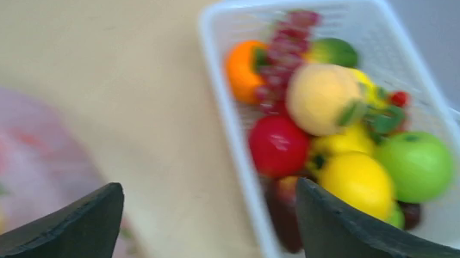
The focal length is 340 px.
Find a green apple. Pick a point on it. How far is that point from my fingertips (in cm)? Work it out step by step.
Where the fingertips would meet: pixel (208, 188), depth ≈ 14.9 cm
Green apple: pixel (414, 162), depth ≈ 34.8 cm
Forward = object depth − fingertip depth = 34.8 − 14.9 = 19.9 cm
Right of the fingertips ≈ 20.5 cm
Down from the fingertips ≈ 0.0 cm
Straight-line distance = √(forward² + right² + down²) = √(19.9² + 20.5² + 0.0²) = 28.6 cm
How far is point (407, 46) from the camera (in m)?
0.425
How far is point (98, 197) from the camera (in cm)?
12.0
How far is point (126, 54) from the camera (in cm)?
49.4
